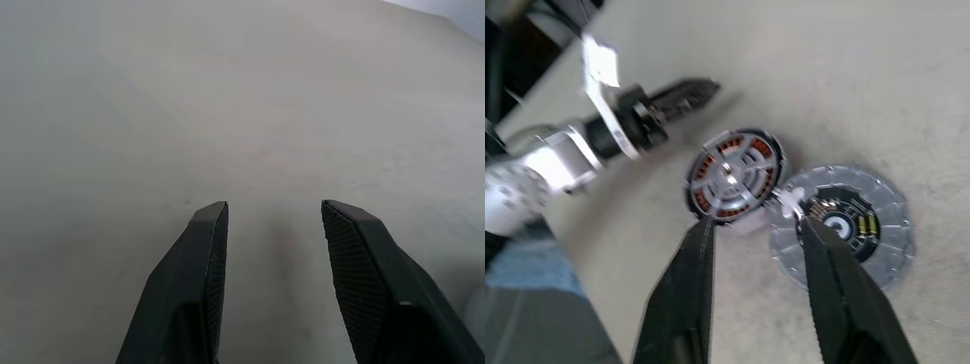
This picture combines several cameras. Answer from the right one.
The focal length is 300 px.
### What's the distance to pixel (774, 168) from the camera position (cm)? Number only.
23.1

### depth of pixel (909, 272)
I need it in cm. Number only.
18.3

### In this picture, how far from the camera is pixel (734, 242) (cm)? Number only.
25.2

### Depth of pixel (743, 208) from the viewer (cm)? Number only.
23.1

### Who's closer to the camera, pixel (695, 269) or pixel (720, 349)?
pixel (695, 269)

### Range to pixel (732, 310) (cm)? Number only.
23.2

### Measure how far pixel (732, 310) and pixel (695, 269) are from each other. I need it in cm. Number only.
18.1

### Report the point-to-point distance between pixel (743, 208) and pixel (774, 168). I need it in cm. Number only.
4.0

